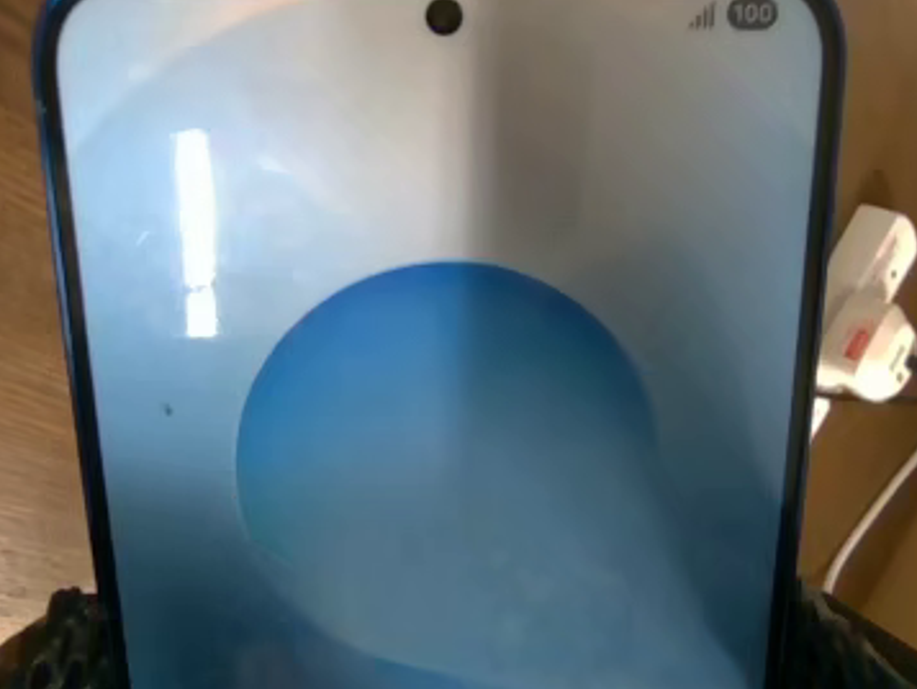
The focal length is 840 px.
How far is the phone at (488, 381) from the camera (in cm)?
8.7
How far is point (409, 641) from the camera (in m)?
0.092
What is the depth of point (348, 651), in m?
0.092
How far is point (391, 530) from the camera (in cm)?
8.9
